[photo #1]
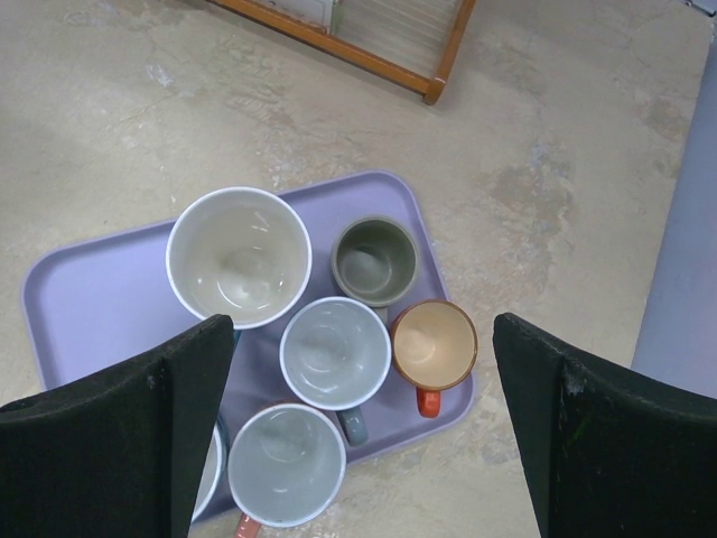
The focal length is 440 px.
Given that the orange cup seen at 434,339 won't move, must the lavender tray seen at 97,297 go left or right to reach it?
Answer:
right
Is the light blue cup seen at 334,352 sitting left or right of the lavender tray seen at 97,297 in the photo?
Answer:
right
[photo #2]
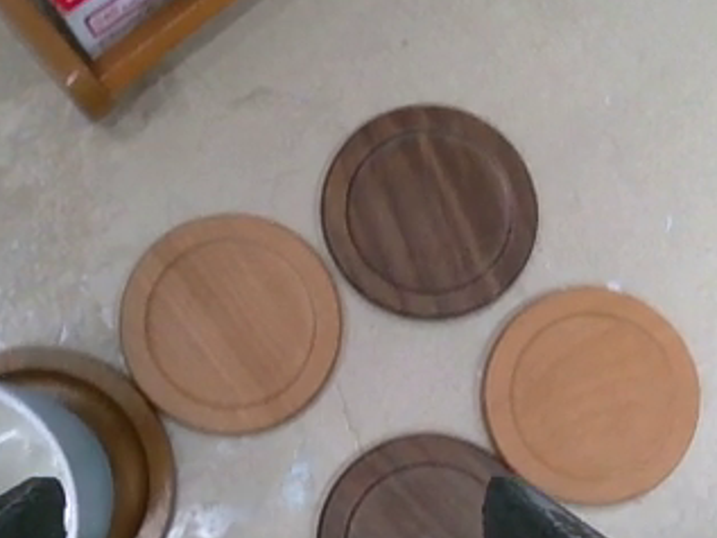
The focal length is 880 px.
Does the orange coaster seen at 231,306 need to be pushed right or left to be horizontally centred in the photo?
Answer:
right
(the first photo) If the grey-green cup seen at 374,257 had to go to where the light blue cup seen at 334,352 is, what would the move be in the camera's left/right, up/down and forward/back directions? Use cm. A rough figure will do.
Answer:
left: 3, then down: 8, then back: 2
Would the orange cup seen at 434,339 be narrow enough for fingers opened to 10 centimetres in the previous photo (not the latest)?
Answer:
yes
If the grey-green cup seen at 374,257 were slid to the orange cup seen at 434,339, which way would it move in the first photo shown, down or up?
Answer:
down
